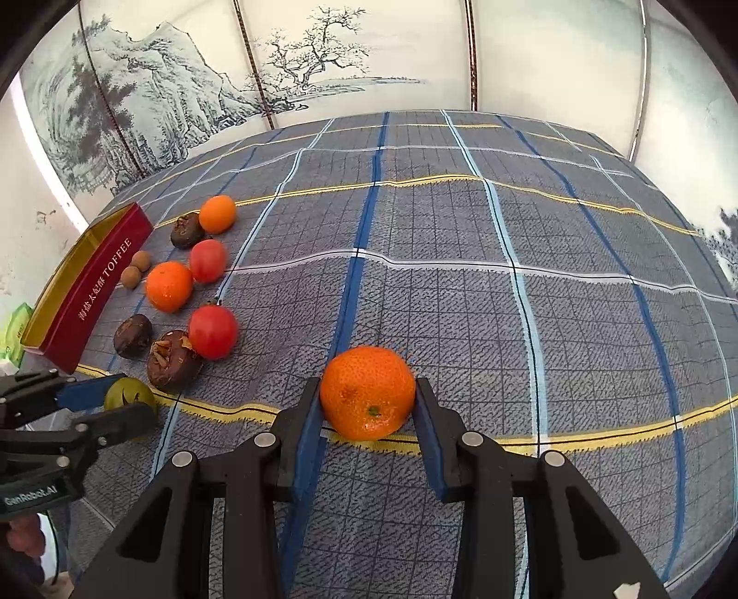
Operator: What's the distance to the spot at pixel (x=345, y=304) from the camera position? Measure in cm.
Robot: 15.8 cm.
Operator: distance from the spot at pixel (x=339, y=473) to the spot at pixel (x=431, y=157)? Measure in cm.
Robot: 30.7 cm.
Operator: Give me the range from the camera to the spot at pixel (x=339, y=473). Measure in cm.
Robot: 10.9 cm.
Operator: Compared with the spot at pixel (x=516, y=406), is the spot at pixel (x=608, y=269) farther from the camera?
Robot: Yes.
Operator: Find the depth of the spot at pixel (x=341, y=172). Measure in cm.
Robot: 27.7 cm.
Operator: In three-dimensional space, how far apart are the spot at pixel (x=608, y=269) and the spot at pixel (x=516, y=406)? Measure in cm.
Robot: 13.8 cm.
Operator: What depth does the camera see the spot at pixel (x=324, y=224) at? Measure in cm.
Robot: 21.8 cm.
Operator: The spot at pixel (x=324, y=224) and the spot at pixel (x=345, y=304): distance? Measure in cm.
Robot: 9.2 cm.
